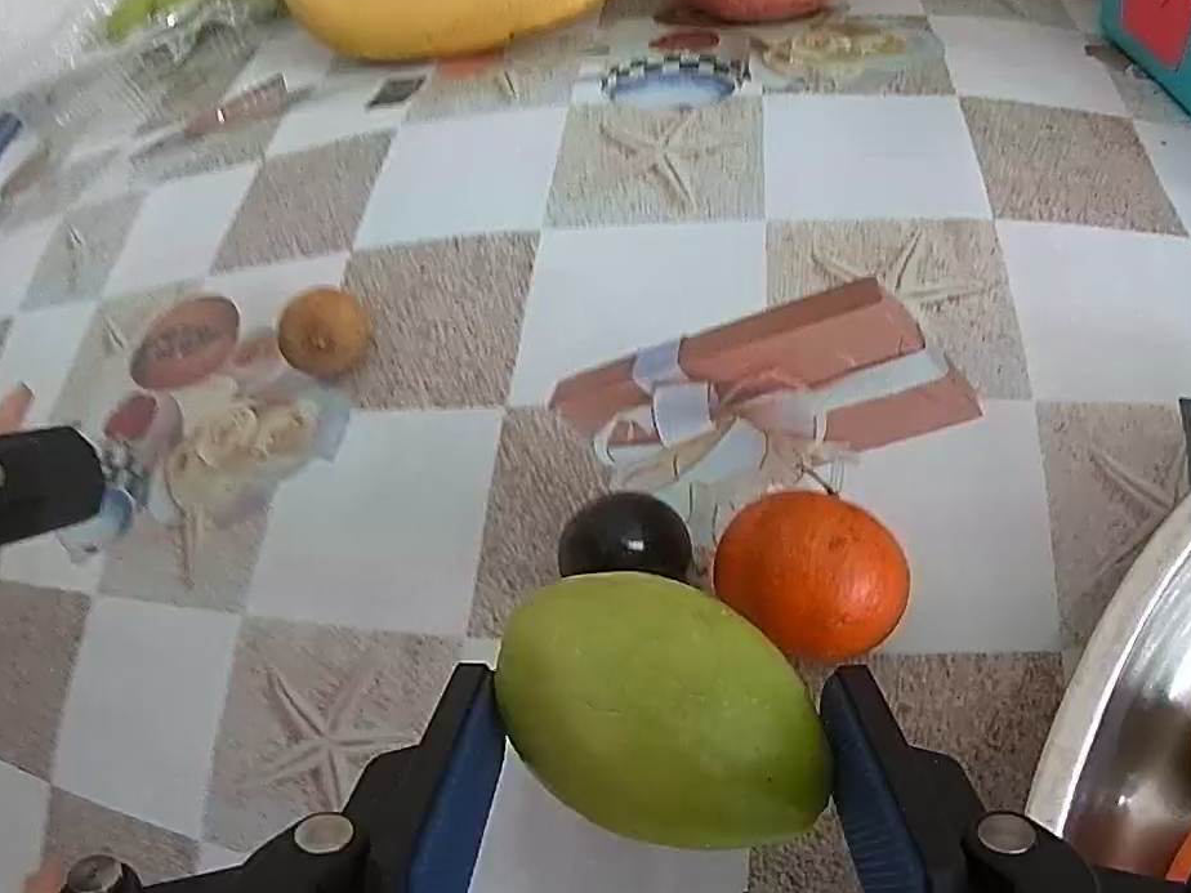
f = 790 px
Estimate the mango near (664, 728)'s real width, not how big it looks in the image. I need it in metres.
0.044 m.
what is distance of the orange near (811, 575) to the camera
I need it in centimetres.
13.6 cm.
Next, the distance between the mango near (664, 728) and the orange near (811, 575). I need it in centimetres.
4.8 cm.
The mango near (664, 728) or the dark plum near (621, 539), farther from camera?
The dark plum.
